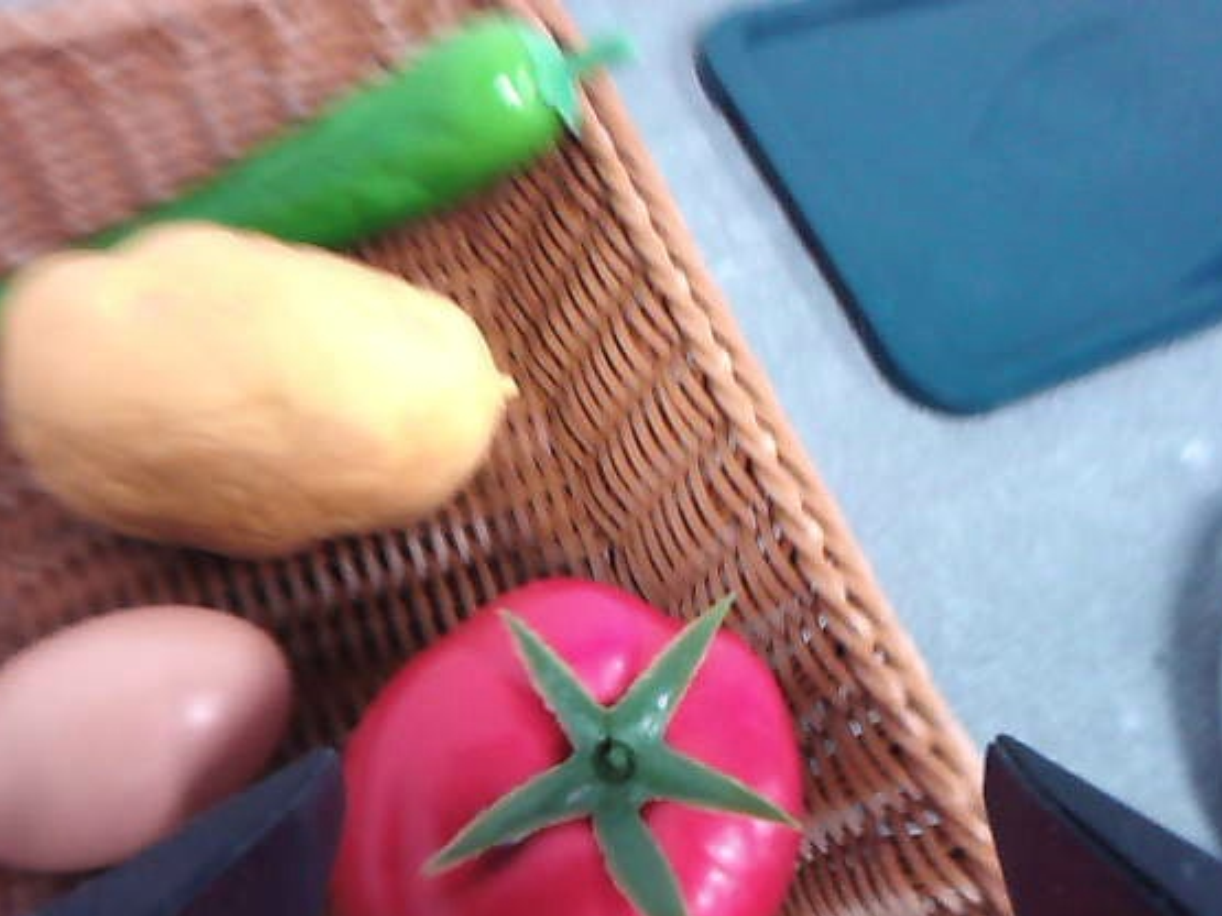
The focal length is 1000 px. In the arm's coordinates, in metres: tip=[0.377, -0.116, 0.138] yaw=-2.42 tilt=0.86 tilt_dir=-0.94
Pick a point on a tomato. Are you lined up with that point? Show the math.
Tomato: at (536, 903)
Going straight down, the gripper lands at: (654, 826)
Offset right in the image ≈ -0.017 m
Offset up in the image ≈ -0.010 m
Image right, in the arm's axes = (cos(yaw), sin(yaw)) = (cos(-2.42), sin(-2.42)) = (-0.751, -0.661)
Image up, in the arm's axes = (-sin(yaw), cos(yaw)) = (0.661, -0.751)
Move = offset right × image right + offset up × image up = -0.017 × (-0.751, -0.661) + (-0.010) × (0.661, -0.751) = (0.006, 0.019) m
Target = tip + move = (0.377, -0.116) + (0.006, 0.019) = (0.383, -0.097) m
Length of the move = √(0.006² + 0.019²) = 0.01992 m
Lined up (within 0.02 m)? 0.01992 < 0.02, so yes
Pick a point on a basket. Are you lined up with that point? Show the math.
Basket: at (648, 472)
Going straight down, the gripper lands at: (654, 826)
Offset right in the image ≈ 0.001 m
Offset up in the image ≈ 0.088 m
Image right, in the arm's axes = (cos(yaw), sin(yaw)) = (cos(-2.42), sin(-2.42)) = (-0.751, -0.661)
Image up, in the arm's axes = (-sin(yaw), cos(yaw)) = (0.661, -0.751)
Move = offset right × image right + offset up × image up = 0.001 × (-0.751, -0.661) + 0.088 × (0.661, -0.751) = (0.057, -0.067) m
Target = tip + move = (0.377, -0.116) + (0.057, -0.067) = (0.434, -0.183) m
Length of the move = √(0.057² + (-0.067)²) = 0.088 m
Lined up (within 0.02 m)? 0.088 ≥ 0.02, so no
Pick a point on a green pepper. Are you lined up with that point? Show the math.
Green pepper: at (423, 137)
Going straight down, the gripper lands at: (654, 826)
Offset right in the image ≈ -0.050 m
Offset up in the image ≈ 0.147 m
Image right, in the arm's axes = (cos(yaw), sin(yaw)) = (cos(-2.42), sin(-2.42)) = (-0.751, -0.661)
Image up, in the arm's axes = (-sin(yaw), cos(yaw)) = (0.661, -0.751)
Move = offset right × image right + offset up × image up = -0.050 × (-0.751, -0.661) + 0.147 × (0.661, -0.751) = (0.135, -0.077) m
Target = tip + move = (0.377, -0.116) + (0.135, -0.077) = (0.512, -0.193) m
Length of the move = √(0.135² + (-0.077)²) = 0.155 m
Lined up (within 0.02 m)? 0.155 ≥ 0.02, so no
